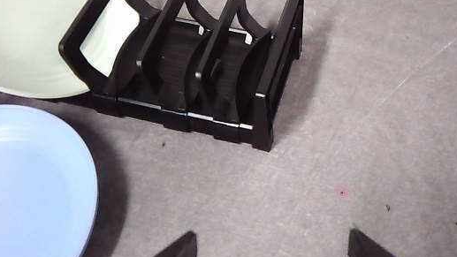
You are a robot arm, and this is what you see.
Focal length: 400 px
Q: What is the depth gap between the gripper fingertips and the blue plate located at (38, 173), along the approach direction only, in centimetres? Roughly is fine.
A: Roughly 19 cm ahead of the tips.
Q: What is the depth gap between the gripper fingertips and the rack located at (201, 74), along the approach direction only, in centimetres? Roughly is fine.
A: Roughly 18 cm ahead of the tips.
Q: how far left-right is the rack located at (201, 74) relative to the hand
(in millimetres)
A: 50 mm to the left.
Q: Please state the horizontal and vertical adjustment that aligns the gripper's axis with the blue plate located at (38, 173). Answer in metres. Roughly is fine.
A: Move 0.19 m to the left and 0.07 m down.
